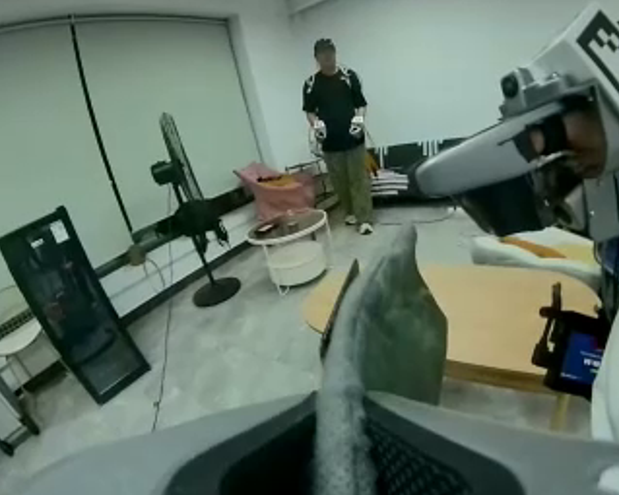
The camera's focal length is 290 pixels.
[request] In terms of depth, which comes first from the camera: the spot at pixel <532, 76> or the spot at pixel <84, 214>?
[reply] the spot at pixel <532, 76>
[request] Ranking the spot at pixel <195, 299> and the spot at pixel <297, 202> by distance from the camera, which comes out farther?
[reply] the spot at pixel <297, 202>
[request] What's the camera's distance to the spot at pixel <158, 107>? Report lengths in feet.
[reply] approx. 8.5 feet
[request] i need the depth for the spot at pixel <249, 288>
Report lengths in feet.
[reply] approx. 7.9 feet
